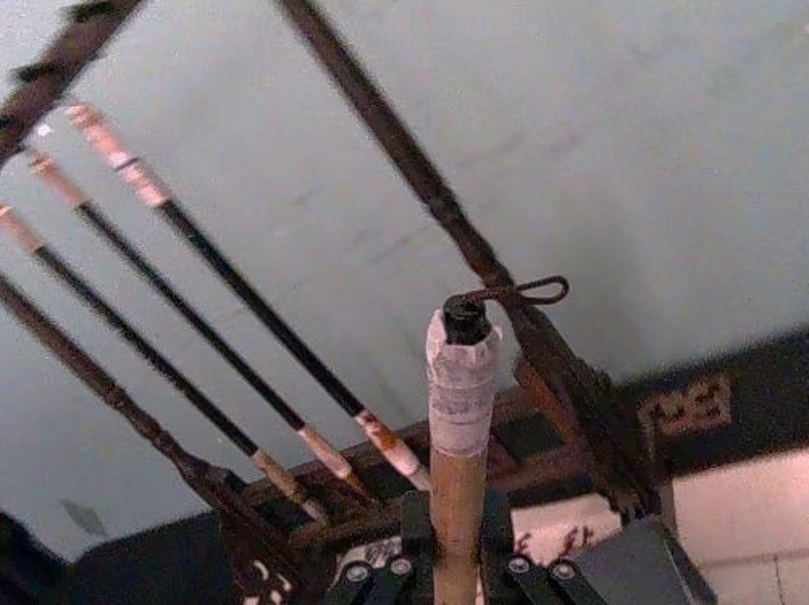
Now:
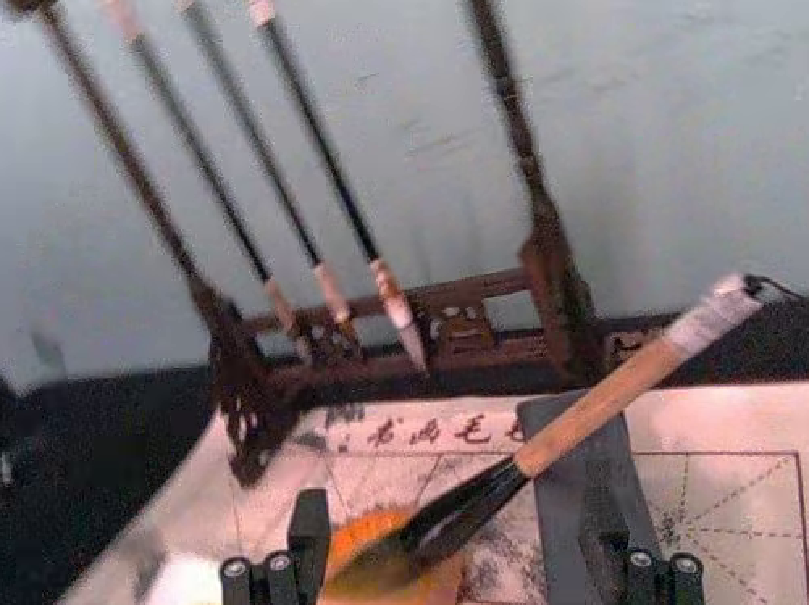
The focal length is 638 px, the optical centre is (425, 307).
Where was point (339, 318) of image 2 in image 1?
[342, 475]
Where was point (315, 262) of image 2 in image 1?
[297, 425]
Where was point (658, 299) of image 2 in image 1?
[686, 345]
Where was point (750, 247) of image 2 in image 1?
[778, 272]
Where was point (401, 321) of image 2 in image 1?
[406, 469]
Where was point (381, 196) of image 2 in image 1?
[361, 307]
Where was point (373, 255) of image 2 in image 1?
[357, 407]
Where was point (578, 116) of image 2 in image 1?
[544, 182]
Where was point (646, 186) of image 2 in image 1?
[641, 235]
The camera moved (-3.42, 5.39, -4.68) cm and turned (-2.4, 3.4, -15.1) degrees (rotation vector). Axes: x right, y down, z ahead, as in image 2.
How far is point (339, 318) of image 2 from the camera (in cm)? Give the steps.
In image 1: (342, 475)
Lens distortion: small
Without the rotation = (342, 475) rotated by (2.4, -3.4, 15.1) degrees = (267, 416)
Parallax in y = 416 - 318 = 98 px
Pixels from centre = 416 - 307 = 109 px
Depth = (focal length * move down - pixels from centre * move ahead) / parallax = (638 * 5.39 - 109 * (-4.68)) / 98 = (3438.82 - (-510.12)) / 98 = 3948.94 / 98 = 40.3 cm
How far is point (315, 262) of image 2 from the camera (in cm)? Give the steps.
In image 1: (297, 425)
Lens distortion: small
Without the rotation = (297, 425) rotated by (2.4, -3.4, 15.1) degrees = (235, 357)
Parallax in y = 357 - 262 = 95 px
Pixels from centre = 357 - 307 = 50 px
Depth = (focal length * move down - pixels from centre * move ahead) / parallax = (638 * 5.39 - 50 * (-4.68)) / 95 = (3438.82 - (-234)) / 95 = 3672.82 / 95 = 38.7 cm
